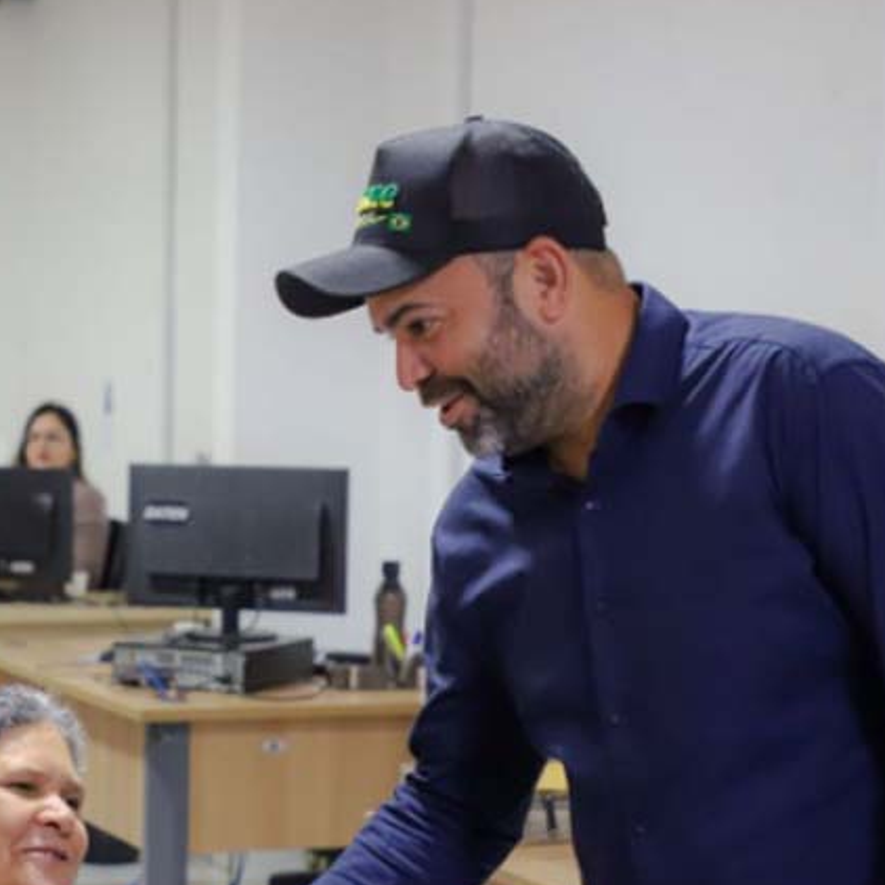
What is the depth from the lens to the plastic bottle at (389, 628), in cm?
512.5
